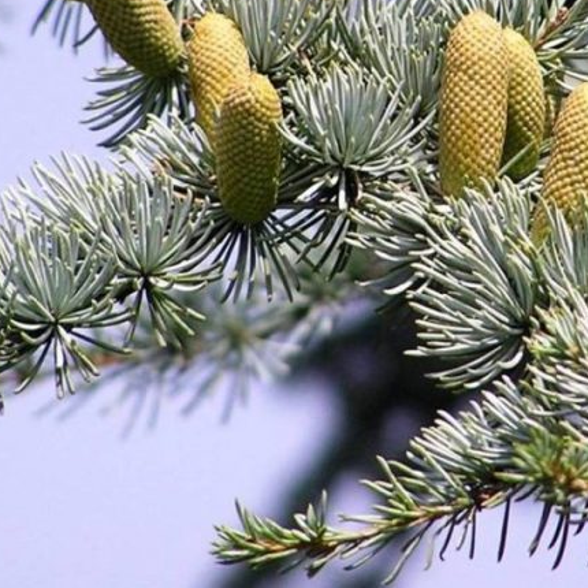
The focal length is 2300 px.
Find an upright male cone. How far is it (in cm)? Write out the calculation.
Location: (472, 103)
Endpoints: (458, 194), (480, 11)
Size in pixels = sqrt((480 - 458)^2 + (194 - 11)^2) = 184 px
True size ≈ 4.5 cm
Distance = focal length * true size / size in pixels = 2300 * 4.5 / 184 = 56.2 cm
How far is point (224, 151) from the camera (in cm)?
55.5
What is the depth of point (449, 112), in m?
0.561
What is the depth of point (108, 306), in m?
0.552
